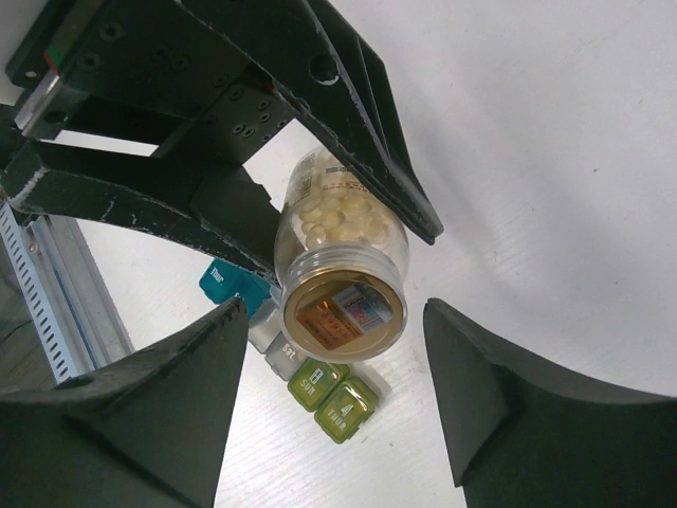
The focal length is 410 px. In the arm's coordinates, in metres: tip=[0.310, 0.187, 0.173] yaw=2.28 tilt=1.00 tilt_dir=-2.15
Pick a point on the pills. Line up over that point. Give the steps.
Pills: at (339, 217)
Going straight down, the gripper lands at: (336, 305)
Offset right in the picture ≈ 0.006 m
Offset up in the picture ≈ 0.030 m
Picture right, in the arm's axes = (cos(yaw), sin(yaw)) = (cos(2.28), sin(2.28)) = (-0.651, 0.759)
Picture up, in the arm's axes = (-sin(yaw), cos(yaw)) = (-0.759, -0.651)
Move = offset right × picture right + offset up × picture up = 0.006 × (-0.651, 0.759) + 0.030 × (-0.759, -0.651) = (-0.027, -0.015) m
New position = tip + move = (0.310, 0.187) + (-0.027, -0.015) = (0.283, 0.172) m
Length of the move = √((-0.027)² + (-0.015)²) = 0.031 m
Already lined up (within 0.02 m)? 0.031 ≥ 0.02, so no
